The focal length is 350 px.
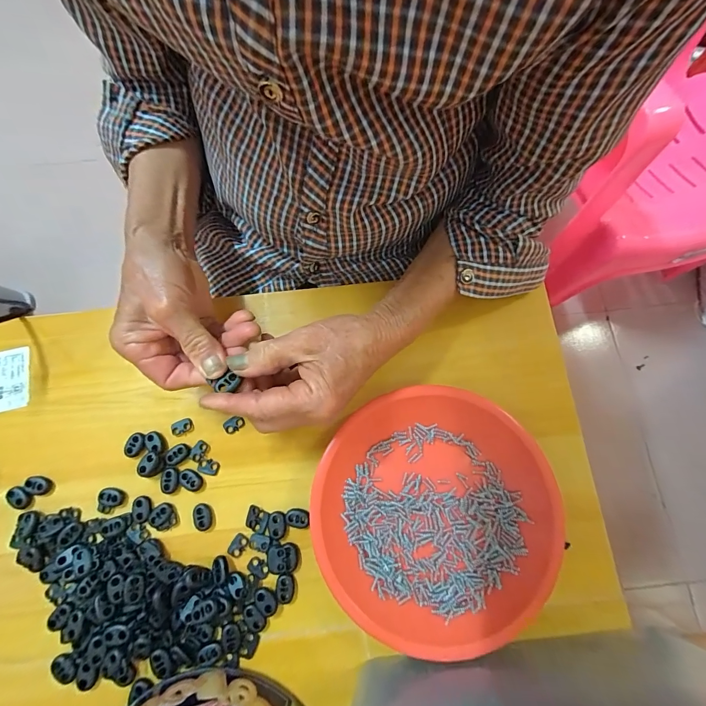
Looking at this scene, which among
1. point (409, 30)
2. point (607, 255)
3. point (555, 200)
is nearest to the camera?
point (409, 30)

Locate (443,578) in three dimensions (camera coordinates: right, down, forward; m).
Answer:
(0.074, 0.184, 0.286)

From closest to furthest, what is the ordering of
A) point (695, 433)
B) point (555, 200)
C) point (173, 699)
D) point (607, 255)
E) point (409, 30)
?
1. point (409, 30)
2. point (173, 699)
3. point (555, 200)
4. point (607, 255)
5. point (695, 433)

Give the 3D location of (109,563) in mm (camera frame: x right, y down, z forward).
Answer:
(-198, 172, 286)

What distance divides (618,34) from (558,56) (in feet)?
0.084

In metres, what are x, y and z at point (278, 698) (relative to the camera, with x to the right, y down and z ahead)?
(-0.055, 0.255, 0.260)

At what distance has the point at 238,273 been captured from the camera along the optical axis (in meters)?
0.385

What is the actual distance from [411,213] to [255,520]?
11.69 inches

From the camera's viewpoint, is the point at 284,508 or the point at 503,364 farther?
the point at 503,364

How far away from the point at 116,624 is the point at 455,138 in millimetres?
449

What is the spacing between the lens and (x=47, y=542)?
29.3 centimetres

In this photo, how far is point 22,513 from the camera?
0.304 m

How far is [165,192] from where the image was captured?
295 mm

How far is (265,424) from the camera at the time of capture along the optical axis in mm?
262

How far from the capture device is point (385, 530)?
0.296m

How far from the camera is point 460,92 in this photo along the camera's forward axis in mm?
181

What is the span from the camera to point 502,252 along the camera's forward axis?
295 millimetres

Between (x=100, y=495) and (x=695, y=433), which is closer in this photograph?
(x=100, y=495)

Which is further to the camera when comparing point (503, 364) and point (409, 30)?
point (503, 364)

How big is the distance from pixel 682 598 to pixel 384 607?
0.838 m

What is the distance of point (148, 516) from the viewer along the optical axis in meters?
0.301

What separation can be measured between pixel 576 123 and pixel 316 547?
13.30 inches

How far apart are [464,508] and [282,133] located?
330mm
